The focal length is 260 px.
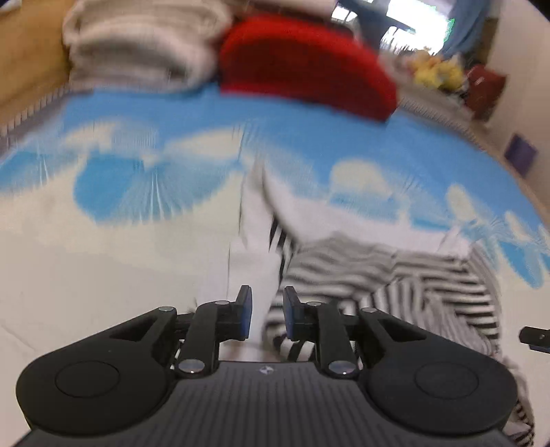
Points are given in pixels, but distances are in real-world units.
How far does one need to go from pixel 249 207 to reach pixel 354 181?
22.6cm

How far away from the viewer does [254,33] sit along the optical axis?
53.9 centimetres

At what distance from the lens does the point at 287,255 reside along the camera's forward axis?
0.279m

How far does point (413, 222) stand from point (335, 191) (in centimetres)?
15.1

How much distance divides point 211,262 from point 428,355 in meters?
0.241

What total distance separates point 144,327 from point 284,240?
225 mm

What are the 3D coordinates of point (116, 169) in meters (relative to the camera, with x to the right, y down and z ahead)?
(-0.249, -0.099, 0.351)

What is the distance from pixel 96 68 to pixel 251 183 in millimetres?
746

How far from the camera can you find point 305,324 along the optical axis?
3.81 inches

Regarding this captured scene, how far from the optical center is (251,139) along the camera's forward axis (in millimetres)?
476

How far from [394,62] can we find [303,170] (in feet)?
5.982

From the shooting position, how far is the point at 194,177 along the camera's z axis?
367 mm

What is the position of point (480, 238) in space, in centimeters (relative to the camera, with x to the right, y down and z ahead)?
(44.3, 1.7, 40.1)

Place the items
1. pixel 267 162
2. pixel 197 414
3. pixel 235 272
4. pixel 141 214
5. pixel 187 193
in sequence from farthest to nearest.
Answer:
pixel 267 162 → pixel 187 193 → pixel 141 214 → pixel 235 272 → pixel 197 414

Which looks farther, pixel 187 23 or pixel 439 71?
pixel 439 71

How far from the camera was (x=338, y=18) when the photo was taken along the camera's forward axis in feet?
1.934

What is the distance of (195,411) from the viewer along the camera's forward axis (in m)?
0.043

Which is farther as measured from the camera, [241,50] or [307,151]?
[241,50]

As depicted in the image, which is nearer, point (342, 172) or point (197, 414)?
point (197, 414)

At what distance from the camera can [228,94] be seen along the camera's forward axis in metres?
0.652

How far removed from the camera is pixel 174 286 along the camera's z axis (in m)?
0.243

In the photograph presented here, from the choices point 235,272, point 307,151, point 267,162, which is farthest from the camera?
point 307,151

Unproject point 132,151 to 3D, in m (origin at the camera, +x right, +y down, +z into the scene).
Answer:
(-0.243, -0.139, 0.390)
